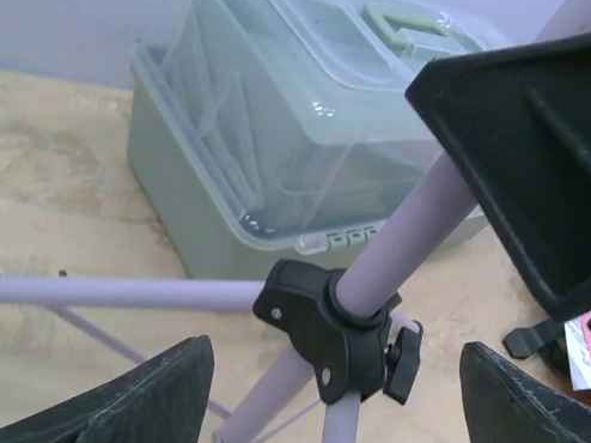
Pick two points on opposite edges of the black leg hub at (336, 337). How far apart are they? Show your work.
True size: about 7.3 cm
Edges: (255, 301), (416, 373)
Size in pixels = sqrt((416 - 255)^2 + (373 - 301)^2) = 176 px
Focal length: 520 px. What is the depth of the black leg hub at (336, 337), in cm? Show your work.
Depth = focal length * true size / size in pixels = 520 * 7.3 / 176 = 21.6 cm
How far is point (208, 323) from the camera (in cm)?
41.7
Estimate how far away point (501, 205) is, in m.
0.113
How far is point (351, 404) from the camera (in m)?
0.199
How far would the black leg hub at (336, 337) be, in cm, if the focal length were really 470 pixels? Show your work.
Depth = focal length * true size / size in pixels = 470 * 7.3 / 176 = 19.5 cm
